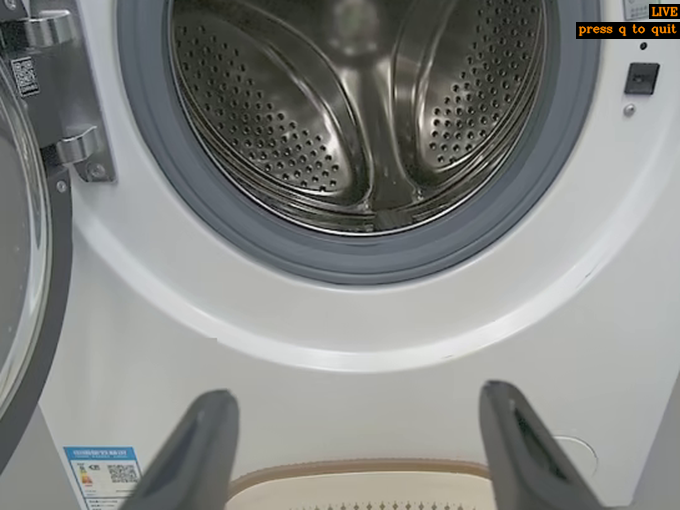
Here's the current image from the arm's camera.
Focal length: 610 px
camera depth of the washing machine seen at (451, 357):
52 centimetres.
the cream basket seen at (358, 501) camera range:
55 centimetres.
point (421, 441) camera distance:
56 centimetres.
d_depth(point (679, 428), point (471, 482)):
21 centimetres.
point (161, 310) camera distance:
49 centimetres.
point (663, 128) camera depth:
44 centimetres.
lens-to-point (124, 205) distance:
47 centimetres.
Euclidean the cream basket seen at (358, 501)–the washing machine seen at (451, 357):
16 centimetres.
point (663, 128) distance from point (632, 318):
16 centimetres.
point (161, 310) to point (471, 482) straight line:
30 centimetres.
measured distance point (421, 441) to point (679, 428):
40 centimetres.
